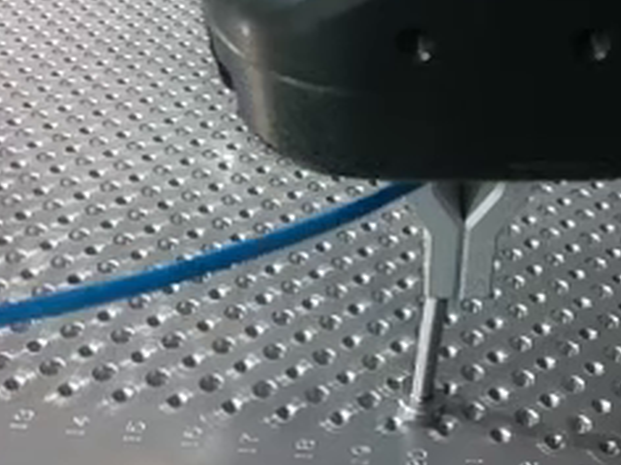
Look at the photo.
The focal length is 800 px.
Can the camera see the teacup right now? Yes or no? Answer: No
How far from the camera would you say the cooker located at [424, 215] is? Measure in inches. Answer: I can't answer that: there isn't a cooker in the photo.
